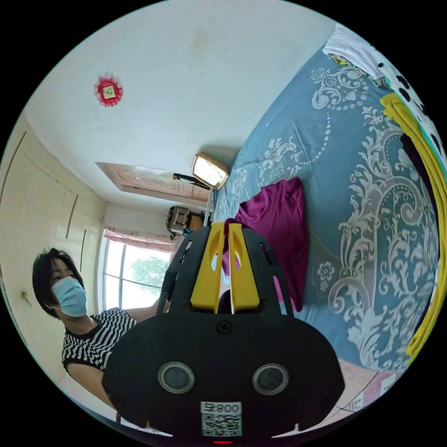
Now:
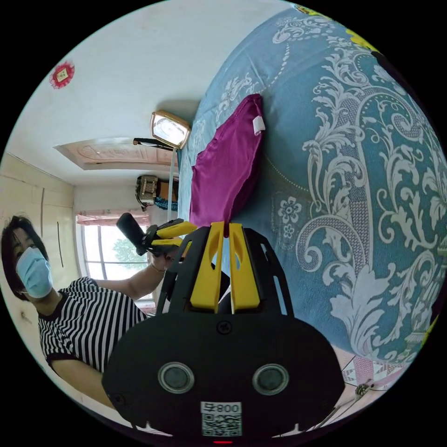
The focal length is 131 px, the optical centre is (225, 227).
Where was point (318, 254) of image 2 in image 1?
[342, 302]
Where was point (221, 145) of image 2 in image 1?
[268, 205]
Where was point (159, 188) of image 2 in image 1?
[189, 221]
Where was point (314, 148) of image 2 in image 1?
[346, 229]
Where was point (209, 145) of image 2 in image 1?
[254, 200]
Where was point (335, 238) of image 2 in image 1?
[353, 291]
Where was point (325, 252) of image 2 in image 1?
[346, 300]
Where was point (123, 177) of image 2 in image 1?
[157, 205]
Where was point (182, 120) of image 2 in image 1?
[222, 165]
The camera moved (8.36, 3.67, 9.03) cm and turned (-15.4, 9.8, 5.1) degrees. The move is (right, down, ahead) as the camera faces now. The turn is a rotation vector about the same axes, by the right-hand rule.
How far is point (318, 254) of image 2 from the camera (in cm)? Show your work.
Match in image 1: (342, 302)
Lens distortion: too large to triangulate
Depth ≈ 14.1 cm
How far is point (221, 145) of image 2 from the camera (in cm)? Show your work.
Match in image 1: (268, 205)
Lens distortion: too large to triangulate
Depth ≈ 39.3 cm
